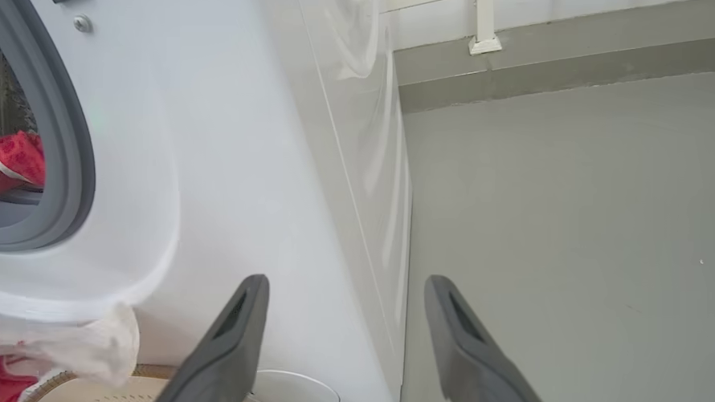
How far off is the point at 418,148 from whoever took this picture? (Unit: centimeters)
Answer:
91.7
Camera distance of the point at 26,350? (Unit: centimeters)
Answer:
23.4
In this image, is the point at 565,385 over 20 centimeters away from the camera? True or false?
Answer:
True.
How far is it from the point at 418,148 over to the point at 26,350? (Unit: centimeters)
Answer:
79.7
